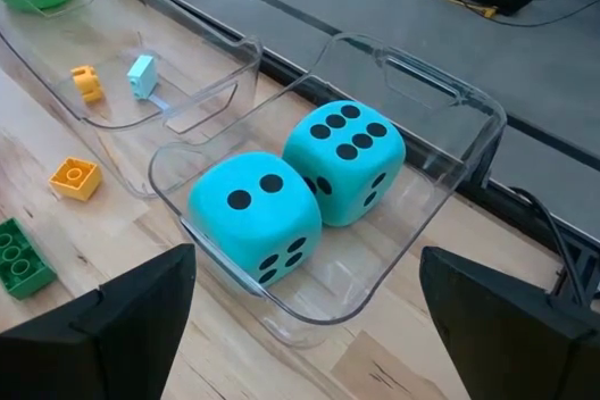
What's the yellow-orange block near (76, 178)'s width?
[A] 7.4 centimeters
[B] 3.9 centimeters

[B]

So how far away from us is the green brick in this picture?
[A] 15.7 centimeters
[B] 29.9 centimeters

[B]

What depth would a depth sensor at the camera report for the yellow-orange block near (76, 178)?
[A] 16.7 centimeters
[B] 70.4 centimeters
[C] 8.2 centimeters
[D] 34.3 centimeters

[D]

